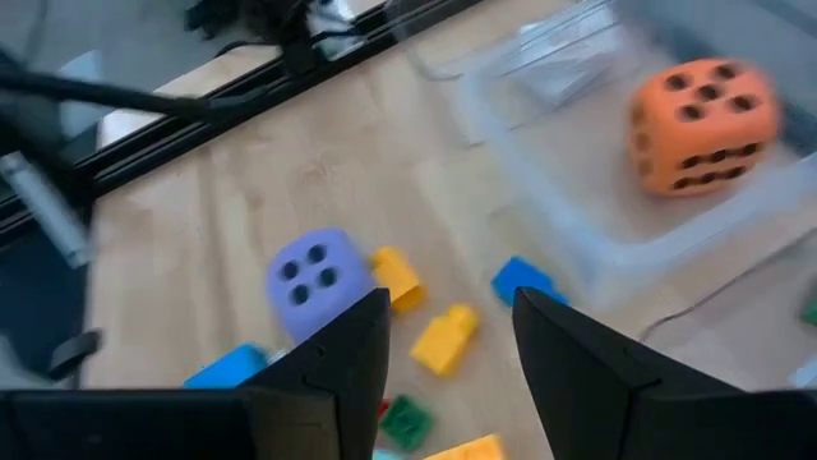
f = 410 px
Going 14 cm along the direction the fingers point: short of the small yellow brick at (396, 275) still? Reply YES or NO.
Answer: YES.
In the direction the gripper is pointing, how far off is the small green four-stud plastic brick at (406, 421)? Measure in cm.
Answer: 15.1 cm.
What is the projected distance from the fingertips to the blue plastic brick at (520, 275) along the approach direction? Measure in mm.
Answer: 207 mm.
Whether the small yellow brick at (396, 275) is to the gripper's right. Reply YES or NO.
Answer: NO.
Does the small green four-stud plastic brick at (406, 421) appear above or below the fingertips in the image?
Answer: Below.
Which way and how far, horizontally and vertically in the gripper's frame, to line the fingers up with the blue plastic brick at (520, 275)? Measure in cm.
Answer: Right 7.8 cm / down 9.5 cm.
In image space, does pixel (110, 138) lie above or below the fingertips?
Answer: Above.
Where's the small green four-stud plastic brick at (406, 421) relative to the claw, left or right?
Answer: Left.
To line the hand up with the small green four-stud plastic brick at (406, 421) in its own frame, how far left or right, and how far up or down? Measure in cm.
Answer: Left 1.4 cm / down 19.3 cm.
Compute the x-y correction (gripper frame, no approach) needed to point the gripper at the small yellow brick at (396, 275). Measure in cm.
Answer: Left 2.3 cm / down 10.6 cm.
